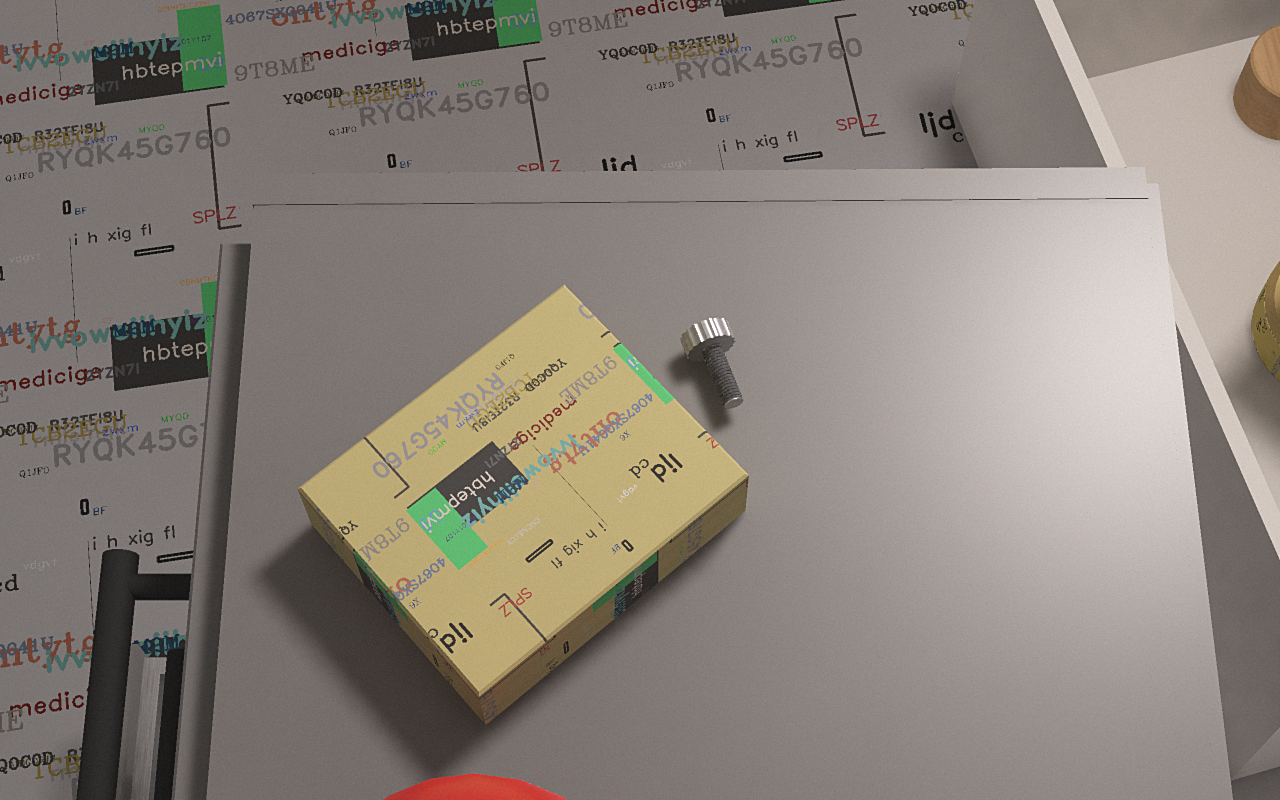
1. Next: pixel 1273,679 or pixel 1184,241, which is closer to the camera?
pixel 1273,679
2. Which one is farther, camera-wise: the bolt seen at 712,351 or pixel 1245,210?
pixel 1245,210
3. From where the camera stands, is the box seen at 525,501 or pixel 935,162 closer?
box seen at 525,501
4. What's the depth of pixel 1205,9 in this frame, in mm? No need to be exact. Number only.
1174
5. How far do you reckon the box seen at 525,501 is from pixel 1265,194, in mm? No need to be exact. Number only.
727
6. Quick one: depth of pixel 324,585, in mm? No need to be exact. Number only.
582
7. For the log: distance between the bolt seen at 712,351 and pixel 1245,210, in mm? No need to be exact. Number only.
653
